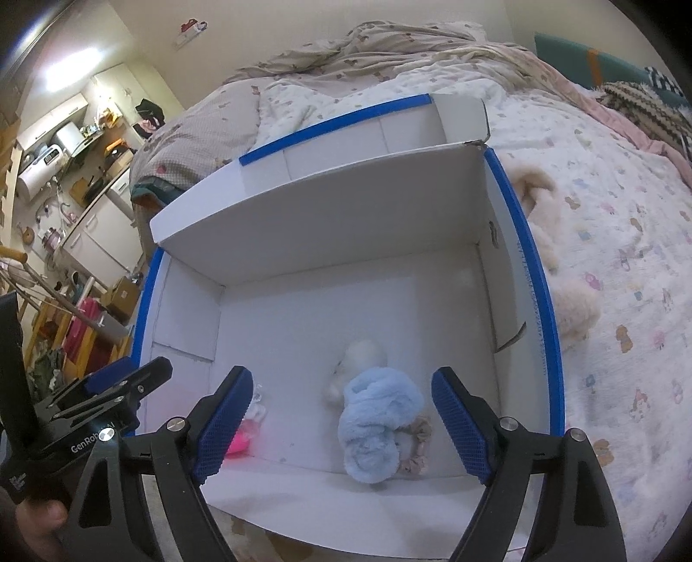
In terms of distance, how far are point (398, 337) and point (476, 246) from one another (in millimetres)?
118

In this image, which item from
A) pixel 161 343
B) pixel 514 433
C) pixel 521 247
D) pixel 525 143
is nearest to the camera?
pixel 514 433

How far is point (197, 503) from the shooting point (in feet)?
0.130

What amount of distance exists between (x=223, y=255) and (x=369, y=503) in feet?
0.902

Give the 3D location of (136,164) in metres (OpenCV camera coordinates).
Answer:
(-0.692, -0.455, 0.599)

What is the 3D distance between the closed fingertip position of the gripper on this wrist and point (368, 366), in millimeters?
69

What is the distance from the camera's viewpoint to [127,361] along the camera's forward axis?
188 millimetres

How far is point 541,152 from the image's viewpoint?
13.07 inches

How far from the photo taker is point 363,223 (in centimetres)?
22.4

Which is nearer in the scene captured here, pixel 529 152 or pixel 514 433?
pixel 514 433

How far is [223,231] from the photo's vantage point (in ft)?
0.768

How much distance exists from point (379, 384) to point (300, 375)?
11.8 centimetres

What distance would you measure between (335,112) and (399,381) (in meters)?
0.830

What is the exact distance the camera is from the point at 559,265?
200mm

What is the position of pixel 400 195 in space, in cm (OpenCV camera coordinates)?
(4.3, -8.0, 18.9)

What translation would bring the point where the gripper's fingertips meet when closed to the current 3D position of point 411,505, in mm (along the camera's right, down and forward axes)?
(42, 96, 1)

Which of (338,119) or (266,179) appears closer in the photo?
(338,119)

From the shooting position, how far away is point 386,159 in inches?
6.32

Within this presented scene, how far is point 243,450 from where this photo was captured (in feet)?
0.800

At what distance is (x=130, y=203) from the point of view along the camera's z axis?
1.933 meters

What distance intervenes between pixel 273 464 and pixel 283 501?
3.67 inches

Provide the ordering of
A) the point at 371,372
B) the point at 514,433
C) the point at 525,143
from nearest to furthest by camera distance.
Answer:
the point at 514,433, the point at 371,372, the point at 525,143

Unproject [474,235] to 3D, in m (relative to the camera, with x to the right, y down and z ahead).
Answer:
(0.123, -0.061, 0.225)

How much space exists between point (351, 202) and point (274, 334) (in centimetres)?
16.7

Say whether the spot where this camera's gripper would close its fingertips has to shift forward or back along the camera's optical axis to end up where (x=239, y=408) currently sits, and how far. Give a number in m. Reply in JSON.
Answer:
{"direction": "back", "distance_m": 0.038}

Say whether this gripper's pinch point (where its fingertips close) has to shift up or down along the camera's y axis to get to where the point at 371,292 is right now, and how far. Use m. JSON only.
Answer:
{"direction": "up", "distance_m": 0.044}

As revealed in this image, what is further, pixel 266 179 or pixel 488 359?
pixel 266 179
